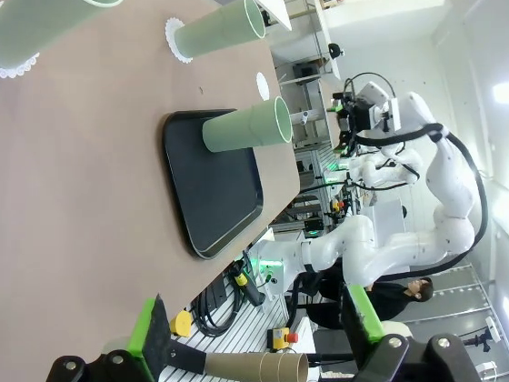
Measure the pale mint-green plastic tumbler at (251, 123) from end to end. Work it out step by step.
True size ~ 16.8 cm
Edges: (202, 131), (289, 118)
Size in pixels = sqrt((289 - 202)**2 + (131 - 118)**2) = 88 px
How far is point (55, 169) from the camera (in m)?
0.323
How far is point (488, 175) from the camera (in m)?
3.638
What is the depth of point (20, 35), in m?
0.216
